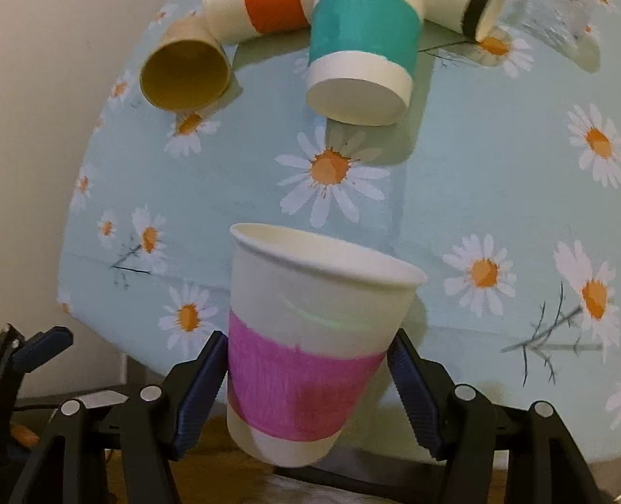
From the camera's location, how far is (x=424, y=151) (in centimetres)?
14.8

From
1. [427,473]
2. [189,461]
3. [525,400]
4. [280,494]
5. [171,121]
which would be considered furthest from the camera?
[427,473]

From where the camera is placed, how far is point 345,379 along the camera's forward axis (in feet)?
0.284

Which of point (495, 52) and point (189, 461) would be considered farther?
point (189, 461)

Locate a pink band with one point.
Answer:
[301, 393]

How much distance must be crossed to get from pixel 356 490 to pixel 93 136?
2.299 ft

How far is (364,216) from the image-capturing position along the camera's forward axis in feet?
0.506

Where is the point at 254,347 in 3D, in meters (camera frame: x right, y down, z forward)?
(-0.017, 0.029, 0.087)

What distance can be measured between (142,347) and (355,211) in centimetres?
18.9

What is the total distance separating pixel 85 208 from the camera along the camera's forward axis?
0.855ft

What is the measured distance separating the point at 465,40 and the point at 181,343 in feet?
0.970

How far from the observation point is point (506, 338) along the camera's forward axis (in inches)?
4.67

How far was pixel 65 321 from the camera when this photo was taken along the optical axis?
522 millimetres

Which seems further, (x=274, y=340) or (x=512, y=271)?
(x=512, y=271)

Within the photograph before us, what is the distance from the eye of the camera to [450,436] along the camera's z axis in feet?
0.195

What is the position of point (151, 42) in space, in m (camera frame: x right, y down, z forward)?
(-0.219, -0.296, 0.286)

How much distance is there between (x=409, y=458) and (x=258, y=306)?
12.7 centimetres

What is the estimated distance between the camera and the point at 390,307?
8.4cm
